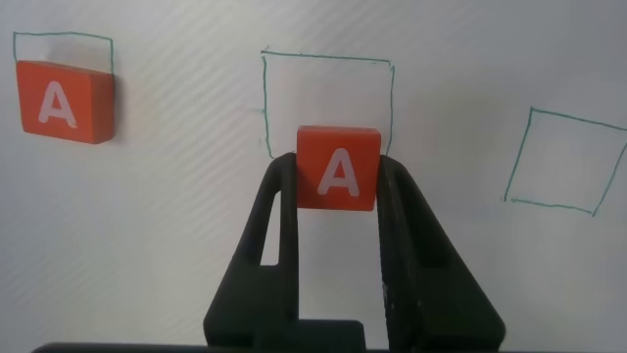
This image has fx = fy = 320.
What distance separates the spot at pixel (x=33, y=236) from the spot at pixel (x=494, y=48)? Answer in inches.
approx. 9.8 inches

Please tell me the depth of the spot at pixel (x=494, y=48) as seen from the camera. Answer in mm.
approx. 136 millimeters

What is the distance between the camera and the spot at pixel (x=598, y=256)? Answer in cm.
approx. 16.8 centimeters

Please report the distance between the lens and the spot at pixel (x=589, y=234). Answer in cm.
approx. 16.4 centimeters

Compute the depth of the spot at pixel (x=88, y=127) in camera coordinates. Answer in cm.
approx. 13.4 centimeters

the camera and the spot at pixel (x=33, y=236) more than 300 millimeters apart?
no

